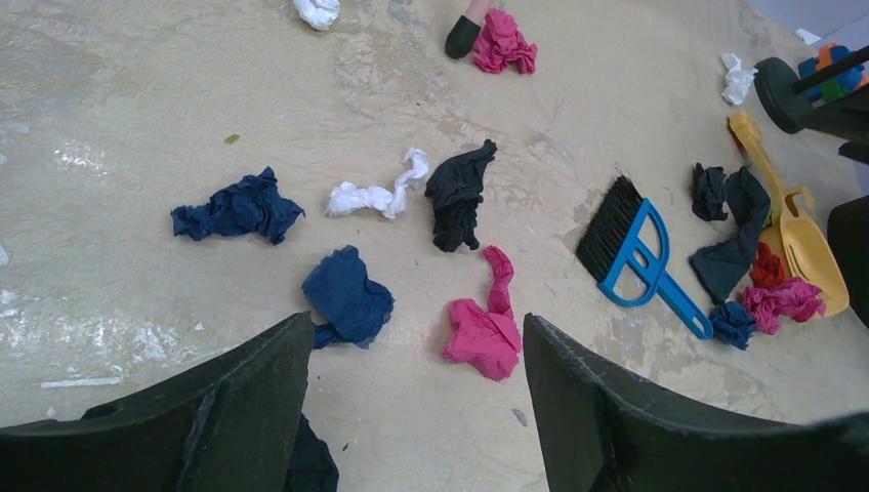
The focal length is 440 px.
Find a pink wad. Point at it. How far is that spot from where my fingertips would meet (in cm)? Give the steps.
Where the fingertips would meet: pixel (417, 322), depth ~ 14.8 cm
Pink wad: pixel (484, 345), depth ~ 25.9 cm
Forward = object depth - fingertip depth = 25.9 - 14.8 = 11.1 cm
Right of the fingertips ~ 3.3 cm
Down from the fingertips ~ 3.2 cm
Straight-line distance = sqrt(forward**2 + right**2 + down**2) = sqrt(11.1**2 + 3.3**2 + 3.2**2) = 12.0 cm
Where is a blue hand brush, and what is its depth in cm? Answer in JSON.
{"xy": [611, 245], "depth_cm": 35.1}
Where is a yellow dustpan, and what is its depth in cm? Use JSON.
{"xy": [794, 238], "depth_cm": 46.8}
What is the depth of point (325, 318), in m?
0.222
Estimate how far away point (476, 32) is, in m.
0.316
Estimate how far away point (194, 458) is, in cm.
7.5
